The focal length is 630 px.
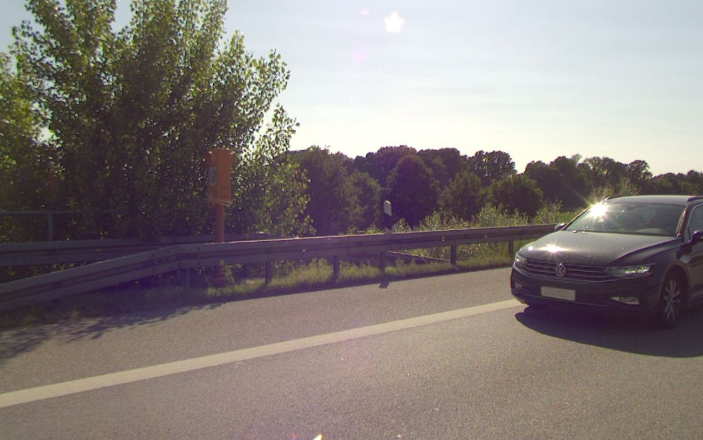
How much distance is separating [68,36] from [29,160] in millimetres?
2017

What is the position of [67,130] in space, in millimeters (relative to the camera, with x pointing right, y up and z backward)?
(-4261, 1293, -9328)

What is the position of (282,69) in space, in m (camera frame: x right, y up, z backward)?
(-1.41, 2.94, -12.71)

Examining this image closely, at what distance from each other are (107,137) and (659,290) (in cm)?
760

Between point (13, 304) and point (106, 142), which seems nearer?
point (13, 304)

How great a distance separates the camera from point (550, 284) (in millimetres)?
7744

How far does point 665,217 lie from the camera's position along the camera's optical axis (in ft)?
32.8

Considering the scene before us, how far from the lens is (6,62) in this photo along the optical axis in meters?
10.7

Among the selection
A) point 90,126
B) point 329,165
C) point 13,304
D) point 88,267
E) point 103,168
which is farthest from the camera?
point 329,165

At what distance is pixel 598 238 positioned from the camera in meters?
7.76

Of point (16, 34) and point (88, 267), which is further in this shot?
point (16, 34)

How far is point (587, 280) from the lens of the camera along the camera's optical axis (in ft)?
24.0

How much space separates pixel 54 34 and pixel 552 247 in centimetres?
849

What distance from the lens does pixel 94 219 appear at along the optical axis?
936 centimetres

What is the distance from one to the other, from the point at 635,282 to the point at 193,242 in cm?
659

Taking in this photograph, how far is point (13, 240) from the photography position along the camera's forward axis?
28.7ft

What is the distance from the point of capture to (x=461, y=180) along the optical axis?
68185mm

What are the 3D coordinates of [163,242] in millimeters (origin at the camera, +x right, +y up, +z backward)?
(-2961, -345, -9906)

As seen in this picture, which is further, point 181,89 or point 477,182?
point 477,182

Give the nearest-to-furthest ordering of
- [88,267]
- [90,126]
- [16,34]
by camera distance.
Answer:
1. [88,267]
2. [90,126]
3. [16,34]

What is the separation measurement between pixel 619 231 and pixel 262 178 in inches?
247

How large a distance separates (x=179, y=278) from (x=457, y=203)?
57.8 m

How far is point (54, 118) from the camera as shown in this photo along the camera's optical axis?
9246 mm
